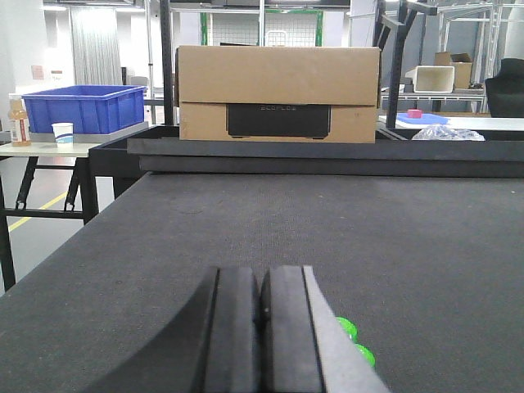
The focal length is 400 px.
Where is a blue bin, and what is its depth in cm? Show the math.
Position in the image: (83, 106)
Opposite edges: (26, 110), (143, 110)
Apparent span = 143 − 26 = 117 px
Physical span ≈ 46.9 cm
Depth = focal length × physical span / apparent span = 400 × 46.9 / 117 = 160.3 cm
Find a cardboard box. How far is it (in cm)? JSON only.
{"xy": [278, 90], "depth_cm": 91.5}
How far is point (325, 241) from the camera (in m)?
0.587
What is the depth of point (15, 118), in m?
1.408
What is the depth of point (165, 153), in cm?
92.3
